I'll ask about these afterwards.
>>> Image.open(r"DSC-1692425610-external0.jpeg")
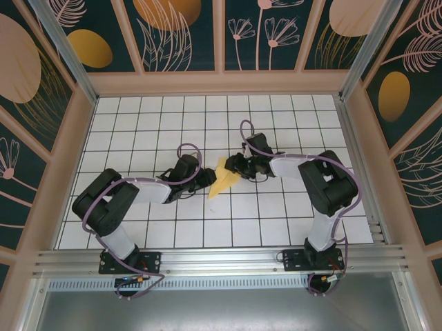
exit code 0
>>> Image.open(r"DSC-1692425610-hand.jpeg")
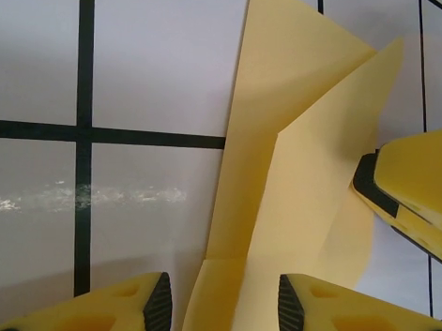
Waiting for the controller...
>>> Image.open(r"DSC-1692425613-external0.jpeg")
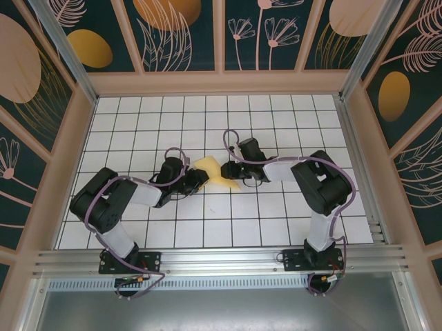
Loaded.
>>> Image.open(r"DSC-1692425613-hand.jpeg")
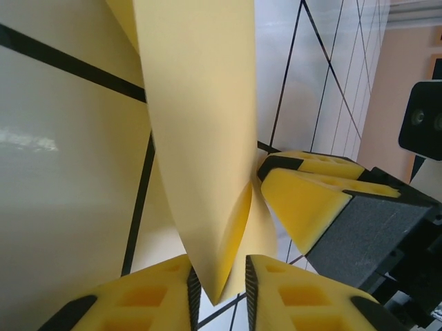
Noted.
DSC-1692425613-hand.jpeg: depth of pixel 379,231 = 120 mm
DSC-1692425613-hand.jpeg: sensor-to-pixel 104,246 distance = 83 mm
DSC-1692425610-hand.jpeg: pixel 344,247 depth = 162 mm
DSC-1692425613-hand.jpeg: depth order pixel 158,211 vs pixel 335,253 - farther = pixel 335,253
